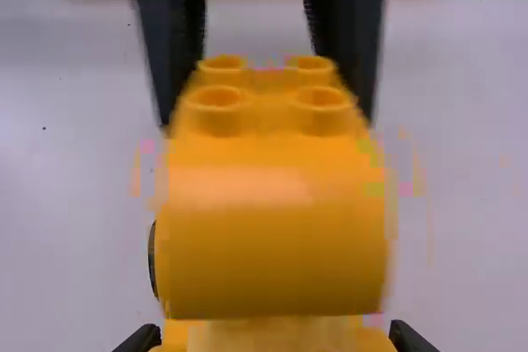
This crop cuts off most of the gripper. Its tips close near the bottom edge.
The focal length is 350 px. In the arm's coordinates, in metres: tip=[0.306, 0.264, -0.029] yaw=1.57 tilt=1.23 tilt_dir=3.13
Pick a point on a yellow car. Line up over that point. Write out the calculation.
Yellow car: at (278, 340)
Going straight down, the gripper lands at: (273, 344)
Offset right in the image ≈ 0.000 m
Offset up in the image ≈ -0.013 m
Image right, in the arm's axes = (cos(yaw), sin(yaw)) = (cos(1.57), sin(1.57)) = (0.001, 1.000)
Image up, in the arm's axes = (-sin(yaw), cos(yaw)) = (-1.000, 0.001)
Move = offset right * image right + offset up * image up = 0.000 * (0.001, 1.000) + (-0.013) * (-1.000, 0.001) = (0.013, 0.000) m
Goal = tip + move = (0.306, 0.264) + (0.013, 0.000) = (0.319, 0.264) m
Distance to move = sqrt(0.013^2 + 0.000^2) = 0.013 m
Lined up to begin with (within 0.02 m)? 0.013 < 0.02, so yes
